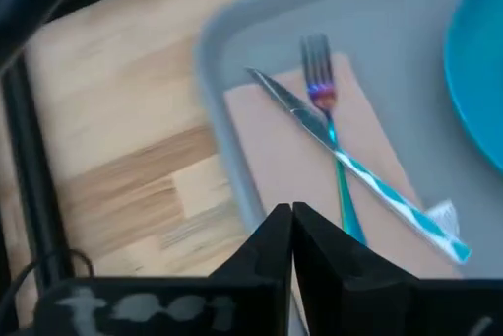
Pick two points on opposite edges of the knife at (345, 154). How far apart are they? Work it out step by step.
True size ~ 24.5 cm
Opposite edges: (247, 68), (466, 260)
Size in the image = sqrt((466 - 247)**2 + (260 - 68)**2) = 291 px
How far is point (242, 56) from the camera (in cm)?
31.3
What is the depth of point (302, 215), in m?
0.09
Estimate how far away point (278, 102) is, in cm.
29.4
